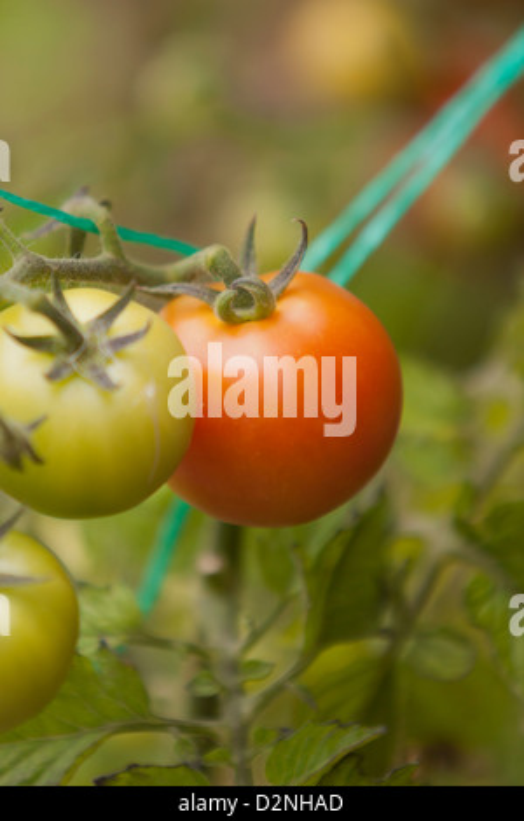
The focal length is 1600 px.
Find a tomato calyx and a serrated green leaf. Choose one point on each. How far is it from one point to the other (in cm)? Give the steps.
Tomato calyx: at (240, 283), depth ≈ 40.9 cm
Serrated green leaf: at (348, 582), depth ≈ 48.8 cm
Offset in the image plane ≈ 9.1 cm
Depth offset = 48.8 - 40.9 = 7.9 cm
Straight-line distance = √(offset in the image plane² + depth offset²) = √(9.1² + 7.9²) = 12.1 cm
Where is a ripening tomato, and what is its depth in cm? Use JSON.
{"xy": [297, 441], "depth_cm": 41.4}
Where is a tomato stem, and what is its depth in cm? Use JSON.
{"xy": [227, 641], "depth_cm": 50.7}
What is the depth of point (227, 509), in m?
0.425
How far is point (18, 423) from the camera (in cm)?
37.5
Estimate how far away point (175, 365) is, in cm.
39.2
